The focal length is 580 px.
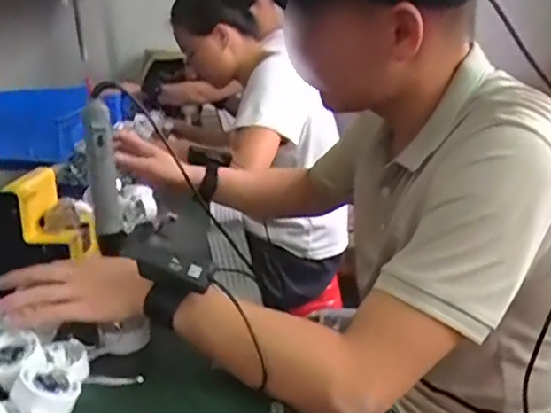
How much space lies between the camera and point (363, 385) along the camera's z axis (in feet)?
1.639

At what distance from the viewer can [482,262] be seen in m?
0.527

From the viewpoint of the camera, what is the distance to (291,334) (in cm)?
51.8

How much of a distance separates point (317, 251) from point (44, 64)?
4.167 feet

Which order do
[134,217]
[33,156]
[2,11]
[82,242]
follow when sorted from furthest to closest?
[2,11], [33,156], [134,217], [82,242]

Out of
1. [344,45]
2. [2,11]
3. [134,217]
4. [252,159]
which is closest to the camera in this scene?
[344,45]

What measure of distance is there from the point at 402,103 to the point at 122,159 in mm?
437

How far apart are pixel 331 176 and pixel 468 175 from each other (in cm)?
37.2

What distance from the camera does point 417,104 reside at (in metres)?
0.599

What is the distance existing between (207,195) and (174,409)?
0.449 metres

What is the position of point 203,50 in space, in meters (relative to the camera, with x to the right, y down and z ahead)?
(-0.162, -0.351, 1.298)

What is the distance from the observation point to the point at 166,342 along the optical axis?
0.667m

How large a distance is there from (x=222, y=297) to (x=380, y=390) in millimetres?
164

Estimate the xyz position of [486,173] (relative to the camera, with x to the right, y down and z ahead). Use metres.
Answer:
(0.193, -0.030, 0.529)

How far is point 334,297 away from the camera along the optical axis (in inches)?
57.35

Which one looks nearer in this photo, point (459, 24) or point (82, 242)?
point (459, 24)

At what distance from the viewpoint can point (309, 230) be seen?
1.284 metres

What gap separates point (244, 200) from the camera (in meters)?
1.039

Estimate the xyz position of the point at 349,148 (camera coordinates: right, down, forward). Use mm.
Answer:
(107, -84, 840)

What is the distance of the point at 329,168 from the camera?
88.4cm

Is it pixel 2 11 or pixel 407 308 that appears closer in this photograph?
pixel 407 308

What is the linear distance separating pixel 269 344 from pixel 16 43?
182.9 centimetres

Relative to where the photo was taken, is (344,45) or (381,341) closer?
(381,341)
